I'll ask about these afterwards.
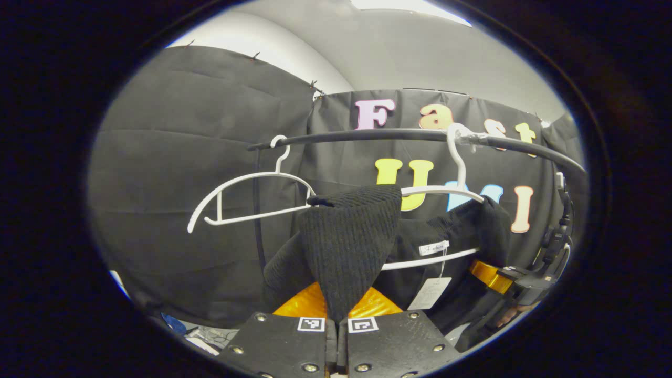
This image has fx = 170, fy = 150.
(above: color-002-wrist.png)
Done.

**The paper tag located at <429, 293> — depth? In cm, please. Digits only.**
18.7

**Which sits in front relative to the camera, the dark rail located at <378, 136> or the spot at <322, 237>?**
spot at <322, 237>

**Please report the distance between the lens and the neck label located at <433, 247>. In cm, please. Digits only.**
21.0

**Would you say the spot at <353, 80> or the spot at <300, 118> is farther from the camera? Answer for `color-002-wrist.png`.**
spot at <353, 80>

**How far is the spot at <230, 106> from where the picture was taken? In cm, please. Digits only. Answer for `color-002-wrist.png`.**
67.0

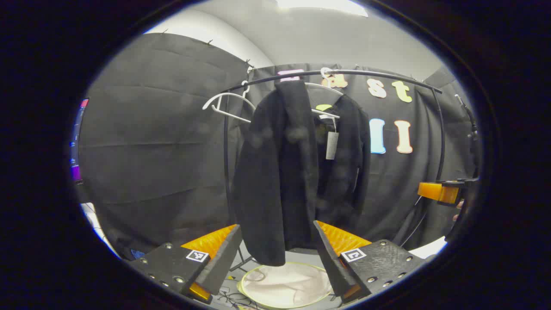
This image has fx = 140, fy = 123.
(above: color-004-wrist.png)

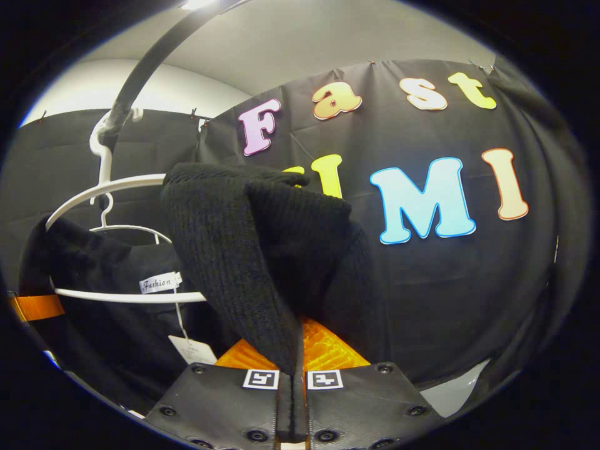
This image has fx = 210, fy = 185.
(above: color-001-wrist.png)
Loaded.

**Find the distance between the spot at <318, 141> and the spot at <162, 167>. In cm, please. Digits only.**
96.5

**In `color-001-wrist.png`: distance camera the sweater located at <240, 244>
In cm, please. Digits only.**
8.5

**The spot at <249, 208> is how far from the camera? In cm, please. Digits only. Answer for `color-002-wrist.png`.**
84.6

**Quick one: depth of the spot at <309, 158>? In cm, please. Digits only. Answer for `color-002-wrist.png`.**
107.7

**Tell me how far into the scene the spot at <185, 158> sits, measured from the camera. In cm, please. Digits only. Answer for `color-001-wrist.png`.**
107.3

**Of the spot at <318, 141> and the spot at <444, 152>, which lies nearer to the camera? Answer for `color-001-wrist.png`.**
spot at <444, 152>

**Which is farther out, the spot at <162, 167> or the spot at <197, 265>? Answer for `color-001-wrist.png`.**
spot at <162, 167>

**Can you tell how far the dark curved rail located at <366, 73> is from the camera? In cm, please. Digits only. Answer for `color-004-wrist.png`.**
30.4

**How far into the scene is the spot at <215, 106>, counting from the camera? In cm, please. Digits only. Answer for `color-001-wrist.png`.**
196.6

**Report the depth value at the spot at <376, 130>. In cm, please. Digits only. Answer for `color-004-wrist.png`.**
82.7

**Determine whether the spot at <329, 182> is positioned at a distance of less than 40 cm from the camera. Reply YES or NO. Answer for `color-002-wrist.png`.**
NO

